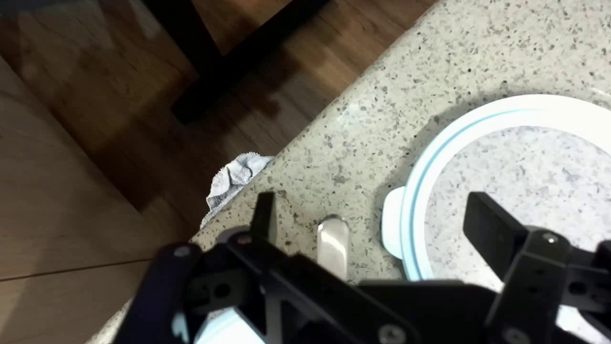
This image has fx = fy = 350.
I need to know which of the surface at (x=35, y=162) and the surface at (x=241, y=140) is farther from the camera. Probably the surface at (x=241, y=140).
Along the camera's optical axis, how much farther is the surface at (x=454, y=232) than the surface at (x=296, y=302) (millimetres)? Looks like 152 mm.
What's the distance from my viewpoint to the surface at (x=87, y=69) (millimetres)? About 1232 mm from the camera.
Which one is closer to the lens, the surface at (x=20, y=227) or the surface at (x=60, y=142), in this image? Should be the surface at (x=20, y=227).
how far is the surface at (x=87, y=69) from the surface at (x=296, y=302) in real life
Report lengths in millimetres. Roughly 1438 mm.
